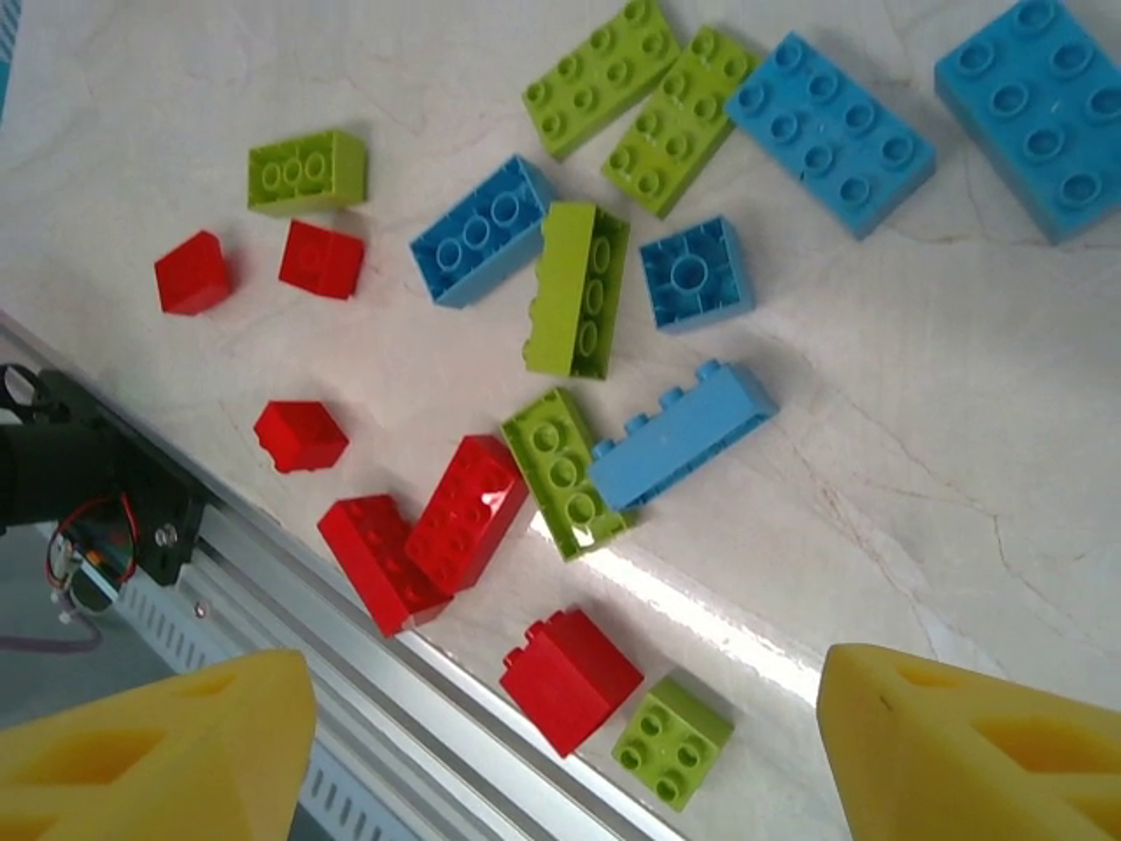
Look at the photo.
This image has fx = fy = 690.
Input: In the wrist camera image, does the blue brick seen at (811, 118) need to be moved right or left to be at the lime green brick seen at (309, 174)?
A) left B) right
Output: A
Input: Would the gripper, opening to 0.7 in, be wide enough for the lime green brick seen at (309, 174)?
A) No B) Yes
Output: A
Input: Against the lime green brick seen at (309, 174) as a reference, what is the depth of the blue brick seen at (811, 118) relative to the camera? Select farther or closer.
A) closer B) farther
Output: A
